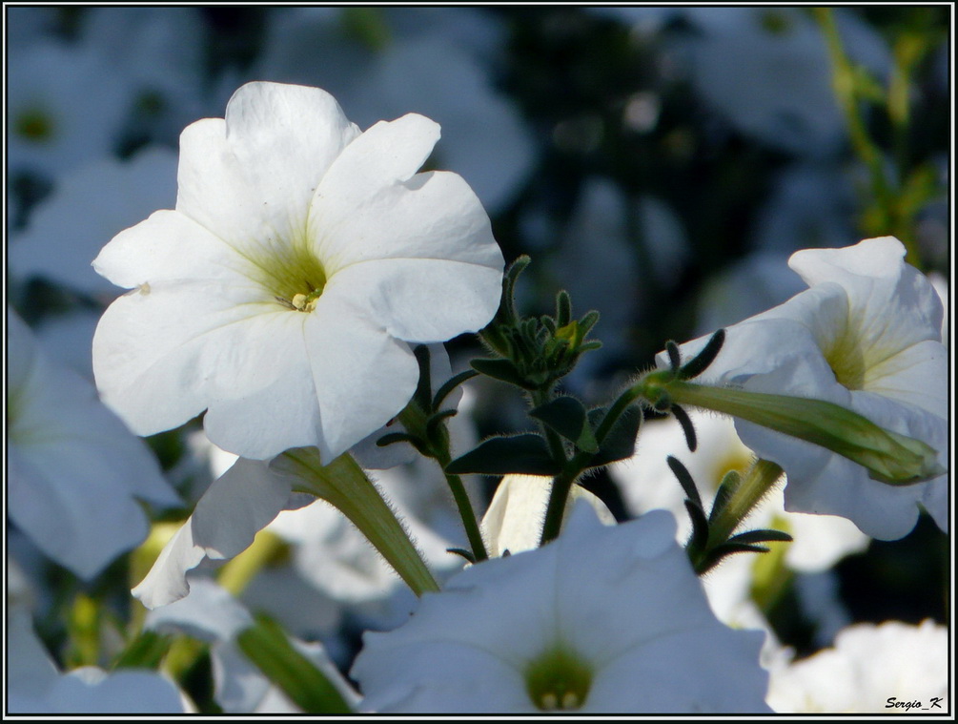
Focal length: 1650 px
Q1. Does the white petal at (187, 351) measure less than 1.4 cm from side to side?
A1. nope

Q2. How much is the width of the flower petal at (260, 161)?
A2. about 3.1 cm

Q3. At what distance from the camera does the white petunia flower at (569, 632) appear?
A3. about 24.7 cm

